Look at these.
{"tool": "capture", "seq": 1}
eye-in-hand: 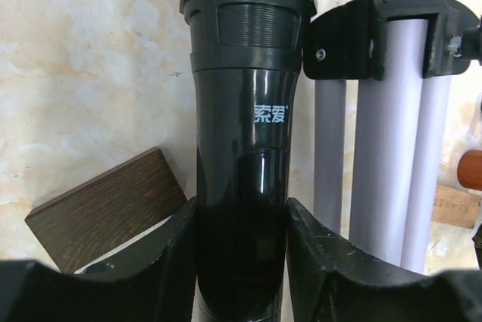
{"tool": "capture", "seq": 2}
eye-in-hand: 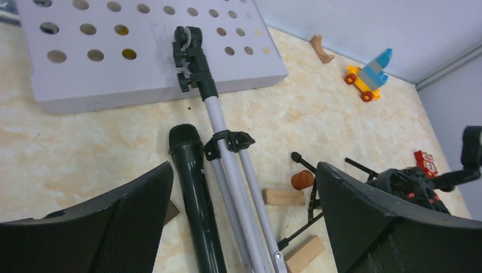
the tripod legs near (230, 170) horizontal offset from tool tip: left: 1.8 centimetres
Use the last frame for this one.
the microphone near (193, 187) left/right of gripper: left
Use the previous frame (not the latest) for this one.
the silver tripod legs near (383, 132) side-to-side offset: right: 4.5 centimetres
